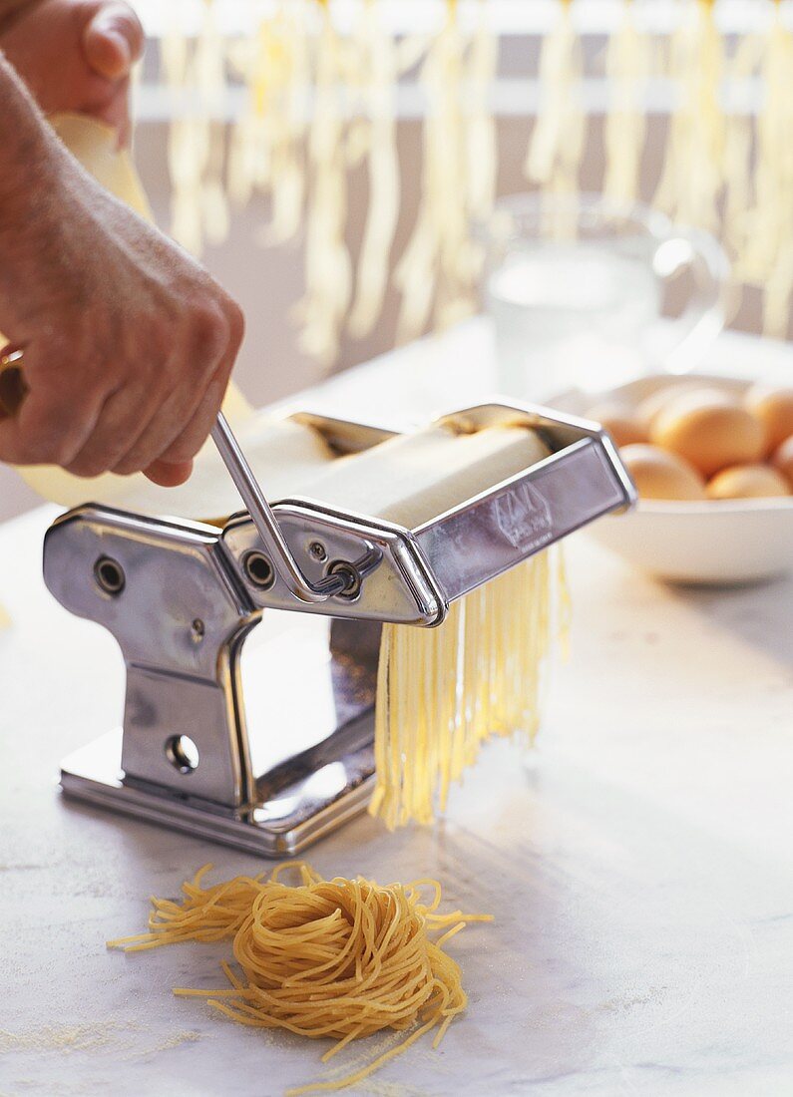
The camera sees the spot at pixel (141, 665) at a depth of 93.2 cm.
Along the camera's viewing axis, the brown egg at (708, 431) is 119.1 cm out.
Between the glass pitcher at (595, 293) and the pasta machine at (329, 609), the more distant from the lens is the glass pitcher.
